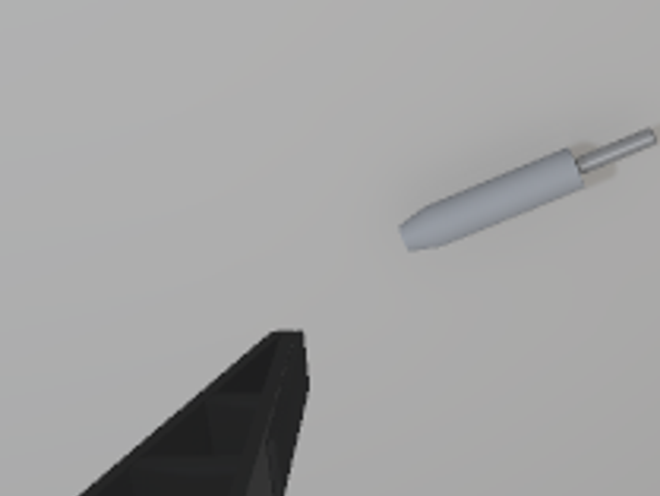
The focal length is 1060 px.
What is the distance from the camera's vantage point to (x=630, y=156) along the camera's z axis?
9.02 inches

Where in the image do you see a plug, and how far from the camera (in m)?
(513, 194), 0.225 m

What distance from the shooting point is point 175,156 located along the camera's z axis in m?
0.238

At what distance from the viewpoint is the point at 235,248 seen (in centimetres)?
24.6

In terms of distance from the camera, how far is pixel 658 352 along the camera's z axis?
250 mm

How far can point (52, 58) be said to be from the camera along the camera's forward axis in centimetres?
23.0

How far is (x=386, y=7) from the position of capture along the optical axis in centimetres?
21.9

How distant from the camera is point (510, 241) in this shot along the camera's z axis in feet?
0.788
